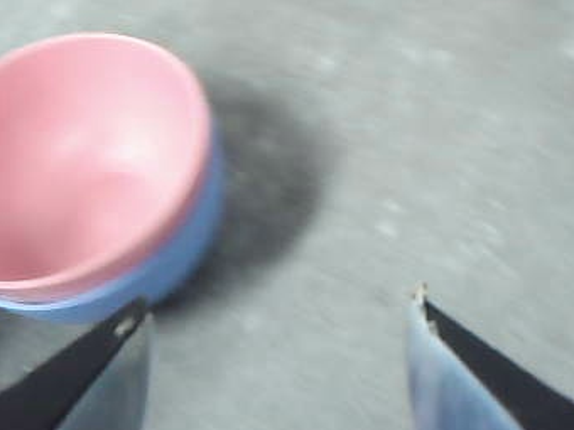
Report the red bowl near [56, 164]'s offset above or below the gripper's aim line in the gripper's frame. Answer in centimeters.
down: 8.1 cm
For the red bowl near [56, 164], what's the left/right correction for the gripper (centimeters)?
left: 12.6 cm
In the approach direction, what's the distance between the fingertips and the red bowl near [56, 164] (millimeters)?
288 mm
